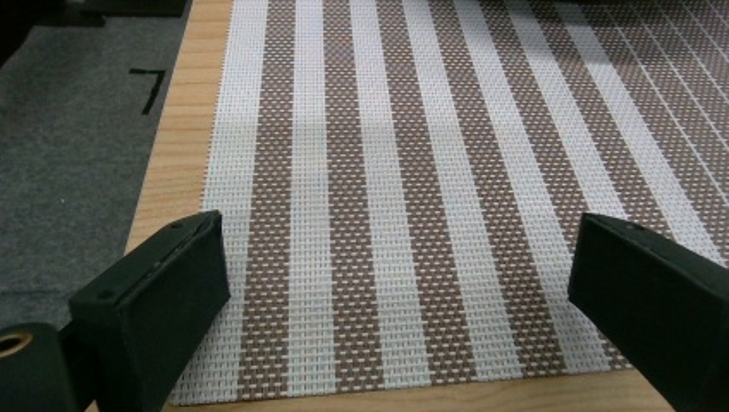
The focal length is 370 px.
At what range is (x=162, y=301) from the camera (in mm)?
63

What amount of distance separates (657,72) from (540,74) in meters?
0.05

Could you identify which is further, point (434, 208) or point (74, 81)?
point (74, 81)

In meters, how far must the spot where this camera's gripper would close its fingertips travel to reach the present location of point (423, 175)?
0.02

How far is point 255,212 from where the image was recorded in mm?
109

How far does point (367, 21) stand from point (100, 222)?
0.86 m

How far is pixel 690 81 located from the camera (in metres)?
0.14

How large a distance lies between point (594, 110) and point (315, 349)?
12.5 centimetres

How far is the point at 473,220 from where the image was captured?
111 mm

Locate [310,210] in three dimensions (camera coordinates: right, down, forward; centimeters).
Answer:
(-1.6, 0.1, 11.0)

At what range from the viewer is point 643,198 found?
0.384ft

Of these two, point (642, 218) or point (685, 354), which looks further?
point (642, 218)

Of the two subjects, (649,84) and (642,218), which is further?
(649,84)

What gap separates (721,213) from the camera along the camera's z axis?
116 millimetres

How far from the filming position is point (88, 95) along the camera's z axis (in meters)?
0.97

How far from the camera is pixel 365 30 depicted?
150mm

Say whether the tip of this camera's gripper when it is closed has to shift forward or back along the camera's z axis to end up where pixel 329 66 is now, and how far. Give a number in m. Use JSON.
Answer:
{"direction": "forward", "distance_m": 0.025}

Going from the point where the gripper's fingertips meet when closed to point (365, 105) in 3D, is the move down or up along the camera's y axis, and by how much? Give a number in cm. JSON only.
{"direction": "up", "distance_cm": 4.3}

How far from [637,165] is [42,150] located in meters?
1.15

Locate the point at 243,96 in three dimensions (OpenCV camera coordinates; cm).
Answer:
(-4.2, -3.8, 13.0)

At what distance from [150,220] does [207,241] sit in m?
0.04

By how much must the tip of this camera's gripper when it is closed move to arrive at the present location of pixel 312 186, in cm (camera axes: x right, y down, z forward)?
(-2.6, -1.4, 0.0)

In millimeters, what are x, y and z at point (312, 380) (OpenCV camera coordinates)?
(-12, 41, 88)

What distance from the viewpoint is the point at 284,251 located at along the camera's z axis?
0.10m

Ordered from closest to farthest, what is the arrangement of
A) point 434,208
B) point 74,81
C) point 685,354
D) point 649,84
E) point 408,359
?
point 685,354
point 408,359
point 434,208
point 649,84
point 74,81

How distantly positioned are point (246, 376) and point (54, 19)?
1473 millimetres

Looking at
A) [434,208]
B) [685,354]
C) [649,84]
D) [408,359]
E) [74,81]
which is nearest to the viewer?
[685,354]
